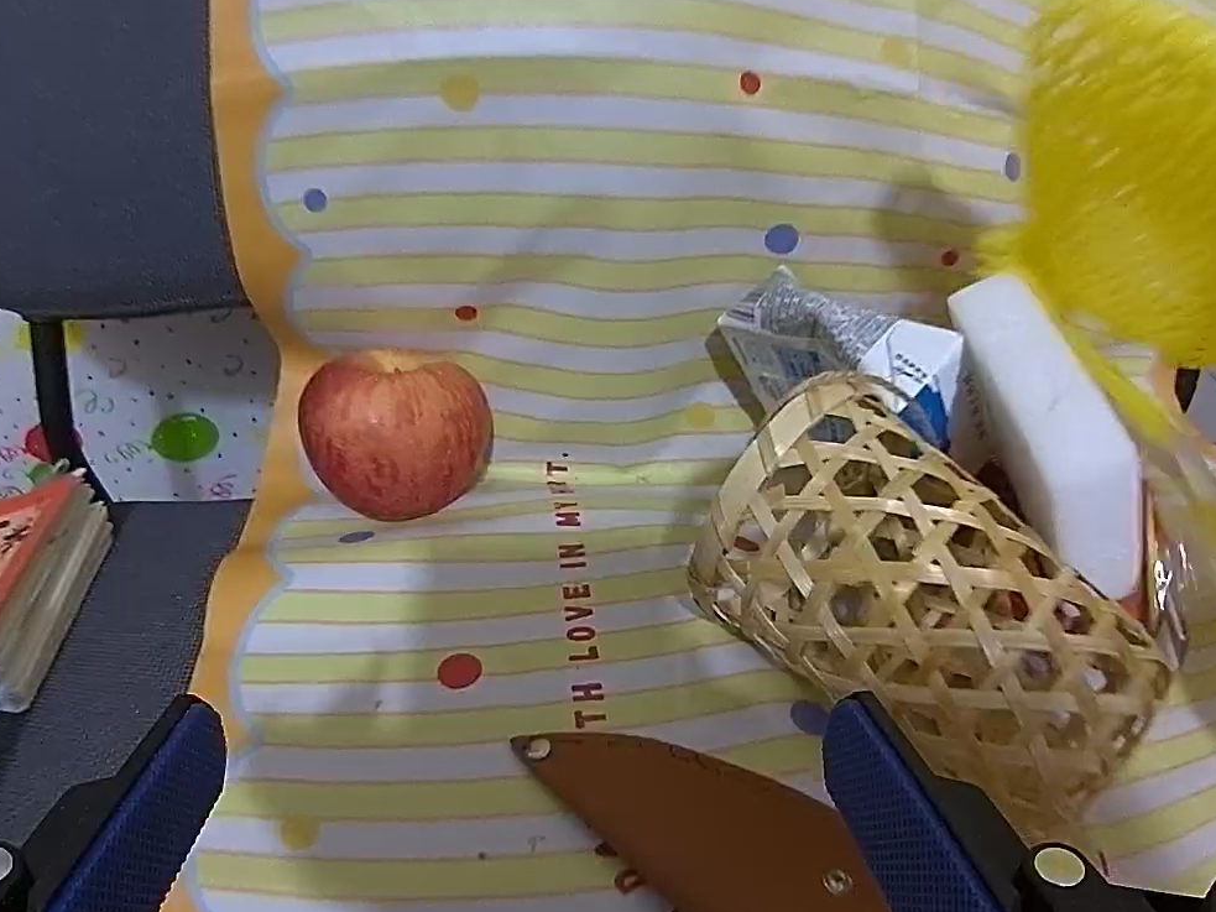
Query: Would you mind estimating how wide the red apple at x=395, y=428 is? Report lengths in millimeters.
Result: 82mm
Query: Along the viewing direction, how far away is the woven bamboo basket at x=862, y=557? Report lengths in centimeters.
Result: 18.4cm
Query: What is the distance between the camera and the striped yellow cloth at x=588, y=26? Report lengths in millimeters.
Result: 242mm
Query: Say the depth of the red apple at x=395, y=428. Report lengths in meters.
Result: 0.293m
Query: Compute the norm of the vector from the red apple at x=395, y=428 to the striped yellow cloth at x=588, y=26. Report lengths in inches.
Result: 6.7in
